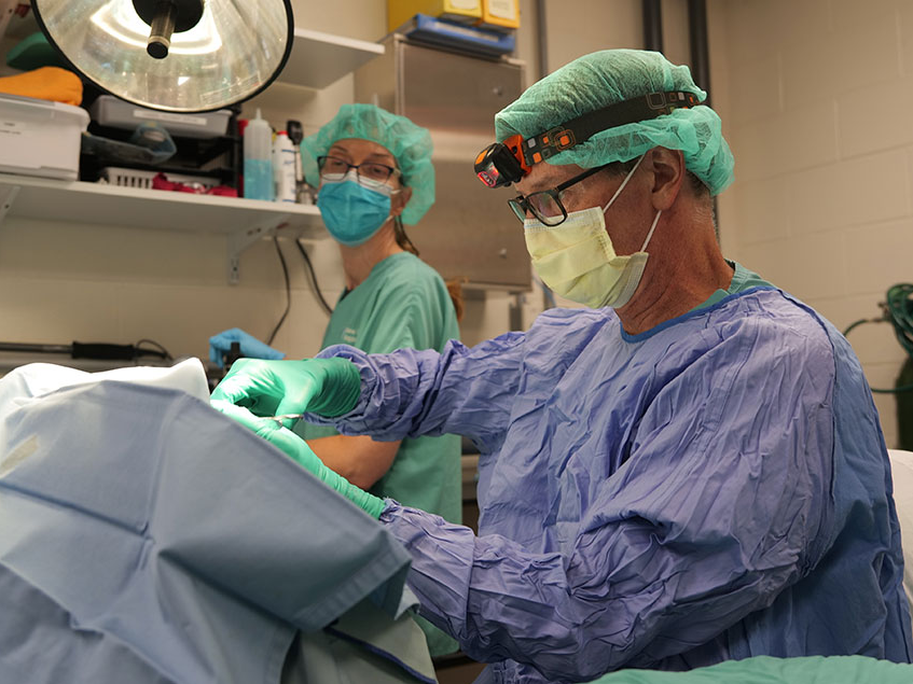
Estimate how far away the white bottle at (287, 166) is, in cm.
250.0
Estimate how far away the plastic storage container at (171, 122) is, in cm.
232.4
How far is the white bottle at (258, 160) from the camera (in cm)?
245.3
